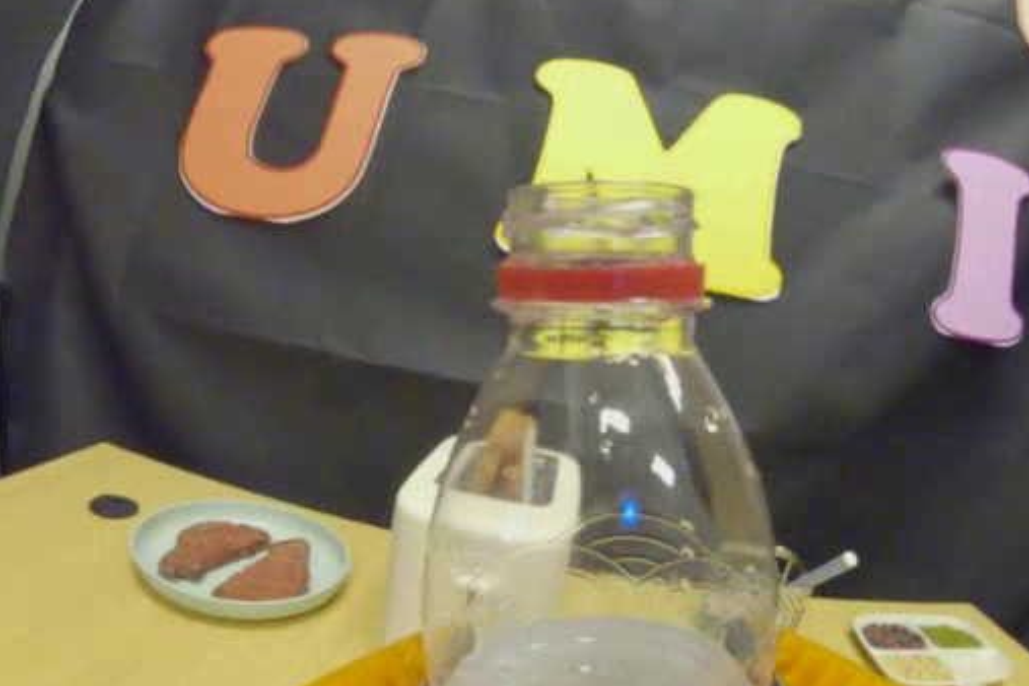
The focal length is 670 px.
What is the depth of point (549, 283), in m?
0.092
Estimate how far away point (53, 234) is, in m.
0.721
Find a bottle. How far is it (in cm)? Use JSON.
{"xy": [603, 557], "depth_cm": 8.8}
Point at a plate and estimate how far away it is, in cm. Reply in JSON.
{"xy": [187, 591], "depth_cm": 40.3}
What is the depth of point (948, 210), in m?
0.775
